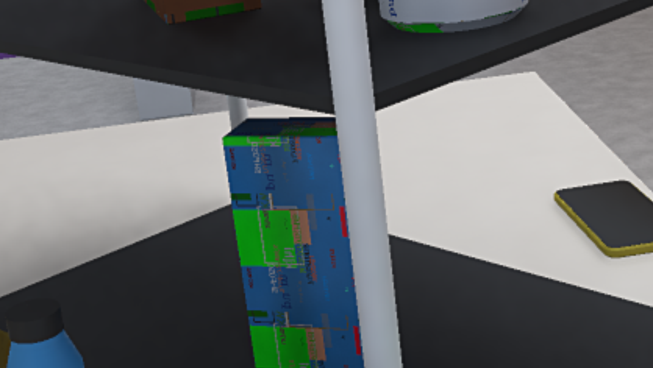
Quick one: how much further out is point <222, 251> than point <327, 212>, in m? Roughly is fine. That's about 0.26 meters.
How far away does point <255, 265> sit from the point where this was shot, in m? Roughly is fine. Estimated at 0.78 meters.
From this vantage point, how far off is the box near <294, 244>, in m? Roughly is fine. It's 0.77 meters away.
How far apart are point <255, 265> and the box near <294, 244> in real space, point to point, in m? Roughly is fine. Straight line: 0.03 meters.
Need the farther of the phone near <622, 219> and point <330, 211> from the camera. The phone near <622, 219> lies farther out.
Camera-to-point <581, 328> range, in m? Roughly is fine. Looks like 0.81 meters.
